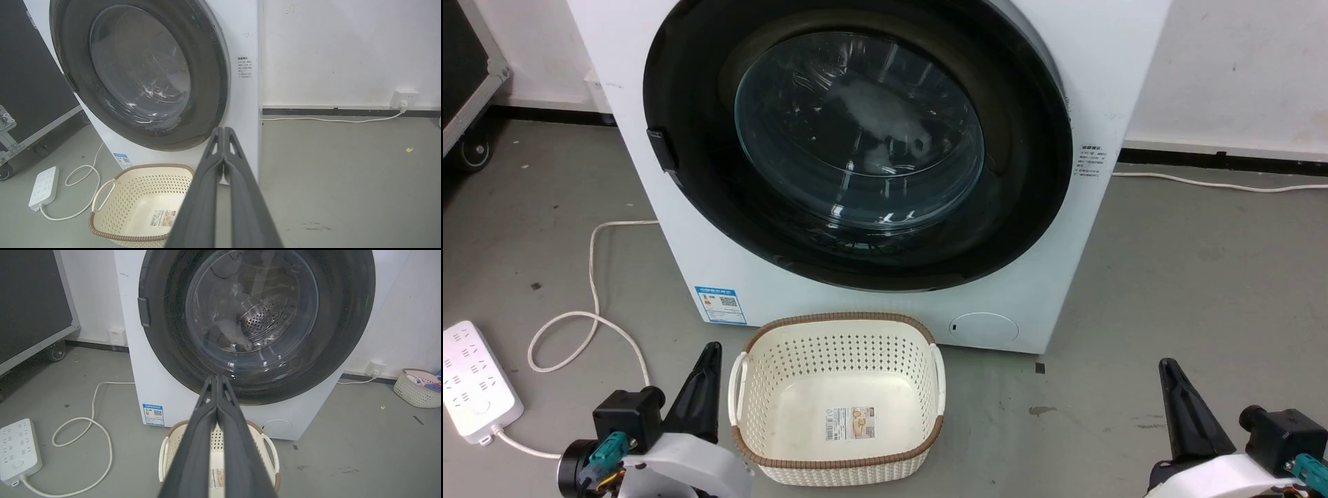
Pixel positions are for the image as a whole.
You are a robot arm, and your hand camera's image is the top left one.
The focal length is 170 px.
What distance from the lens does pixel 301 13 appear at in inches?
28.12

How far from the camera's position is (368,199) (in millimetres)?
548

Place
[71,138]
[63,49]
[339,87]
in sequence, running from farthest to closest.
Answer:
[71,138] → [339,87] → [63,49]

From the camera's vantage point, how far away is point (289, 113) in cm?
99.1

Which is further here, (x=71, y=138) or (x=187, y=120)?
(x=71, y=138)

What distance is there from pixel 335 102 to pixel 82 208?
1.288 metres

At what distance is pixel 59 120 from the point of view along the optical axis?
1030 millimetres

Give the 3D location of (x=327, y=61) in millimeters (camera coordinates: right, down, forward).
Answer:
(516, -292, 791)

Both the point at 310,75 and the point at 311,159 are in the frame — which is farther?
the point at 310,75

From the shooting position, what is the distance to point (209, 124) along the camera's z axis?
41.8cm

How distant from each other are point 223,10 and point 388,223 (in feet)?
2.453

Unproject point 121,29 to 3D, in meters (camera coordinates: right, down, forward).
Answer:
(-0.243, -0.232, 0.412)

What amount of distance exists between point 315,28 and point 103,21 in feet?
2.625

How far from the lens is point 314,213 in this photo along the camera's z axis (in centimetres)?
54.2

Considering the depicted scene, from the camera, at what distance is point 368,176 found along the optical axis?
2.017ft

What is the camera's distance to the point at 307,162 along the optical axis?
71.6 centimetres

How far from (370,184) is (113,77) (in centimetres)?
95.2

